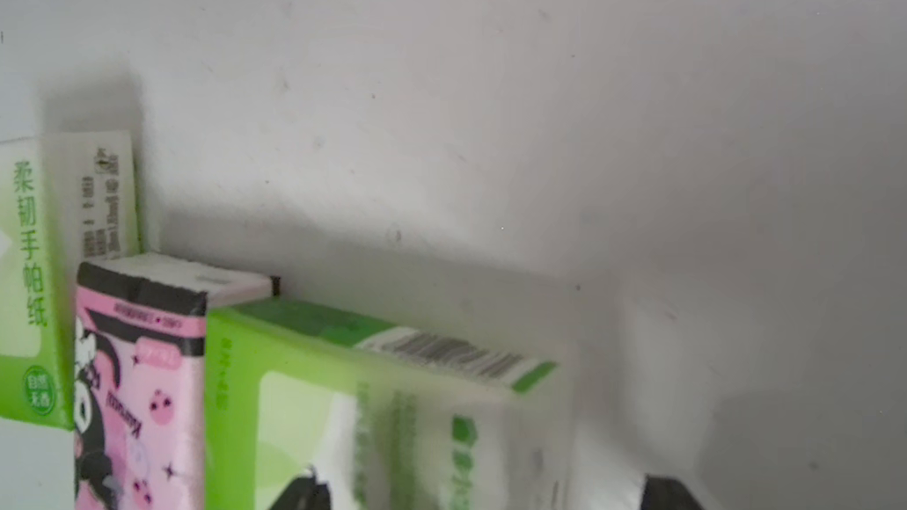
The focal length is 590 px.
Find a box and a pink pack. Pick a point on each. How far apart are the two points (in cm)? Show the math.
Box: pixel (37, 197), depth ≈ 14.9 cm
Pink pack: pixel (148, 296), depth ≈ 13.1 cm
Difference in the image plane ≈ 4.3 cm
Depth difference = 14.9 - 13.1 = 1.8 cm
Distance = sqrt(difference in the image plane^2 + depth difference^2) = sqrt(4.3^2 + 1.8^2) = 4.7 cm
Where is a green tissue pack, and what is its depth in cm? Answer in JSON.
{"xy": [429, 425], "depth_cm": 9.6}
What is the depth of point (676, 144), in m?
0.103
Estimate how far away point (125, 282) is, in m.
0.134
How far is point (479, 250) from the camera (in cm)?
12.1
